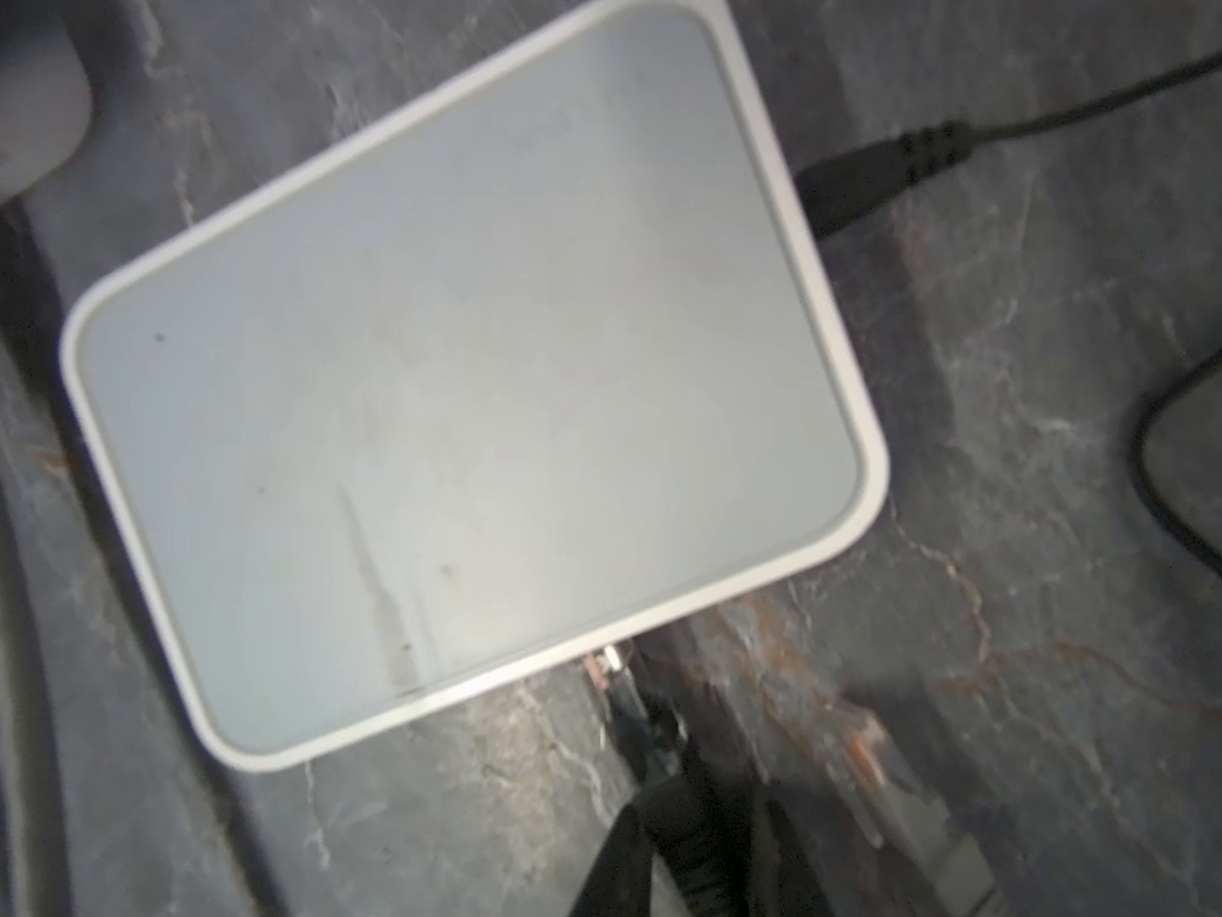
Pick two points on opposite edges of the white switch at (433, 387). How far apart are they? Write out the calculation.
True size ~ 10.4 cm
Opposite edges: (112, 509), (813, 243)
Size in pixels = sqrt((813 - 112)**2 + (509 - 243)**2) = 750 px
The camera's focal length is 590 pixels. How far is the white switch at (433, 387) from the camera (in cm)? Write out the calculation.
Depth = focal length * true size / size in pixels = 590 * 10.4 / 750 = 8.2 cm
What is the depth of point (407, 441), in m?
0.078
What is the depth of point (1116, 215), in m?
0.085
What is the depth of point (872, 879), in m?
0.095
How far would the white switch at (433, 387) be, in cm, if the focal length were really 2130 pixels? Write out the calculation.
Depth = focal length * true size / size in pixels = 2130 * 10.4 / 750 = 29.5 cm
